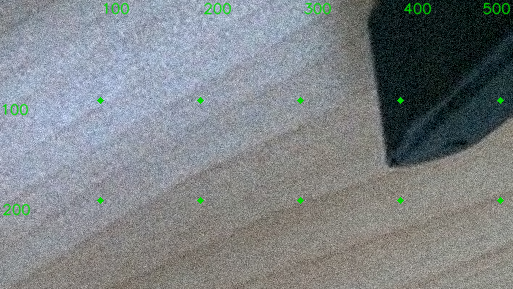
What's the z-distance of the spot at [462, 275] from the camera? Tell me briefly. 13.0 centimetres, roughly.
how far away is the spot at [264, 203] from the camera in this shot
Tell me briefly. The depth is 11.7 centimetres.
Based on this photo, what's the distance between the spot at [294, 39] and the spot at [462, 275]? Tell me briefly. About 6.0 centimetres, straight-line.
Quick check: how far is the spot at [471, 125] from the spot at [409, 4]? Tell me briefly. My estimate is 1.7 centimetres.
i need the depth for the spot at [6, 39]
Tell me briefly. Around 9.6 centimetres.
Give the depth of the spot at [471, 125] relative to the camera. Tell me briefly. The camera is 8.1 centimetres from the spot at [471, 125].
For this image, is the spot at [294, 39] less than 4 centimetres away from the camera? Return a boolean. false
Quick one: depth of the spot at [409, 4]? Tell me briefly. Estimated at 8.4 centimetres.
